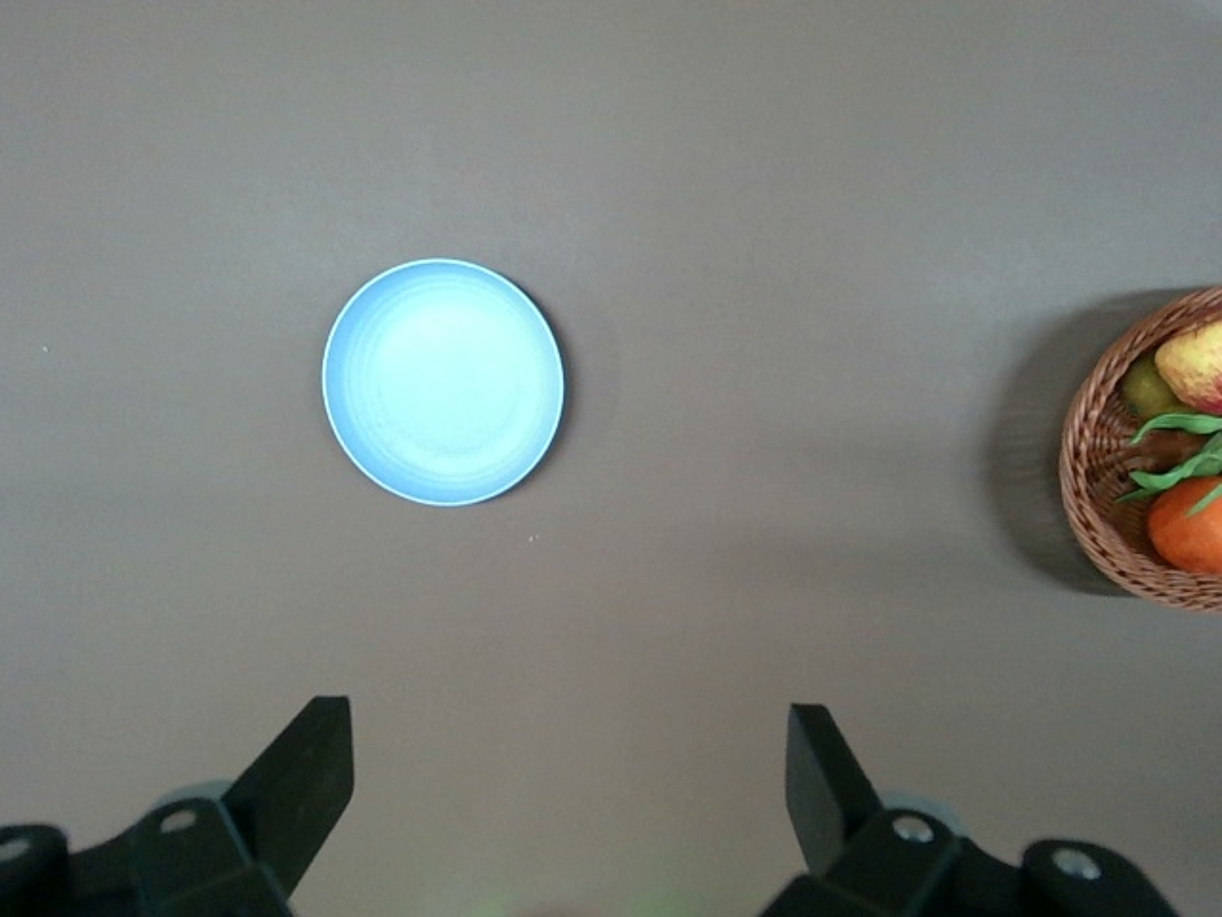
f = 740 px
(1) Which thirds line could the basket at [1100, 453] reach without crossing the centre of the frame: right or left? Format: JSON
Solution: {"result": "right"}
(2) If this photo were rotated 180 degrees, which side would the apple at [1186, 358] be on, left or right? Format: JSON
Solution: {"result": "left"}
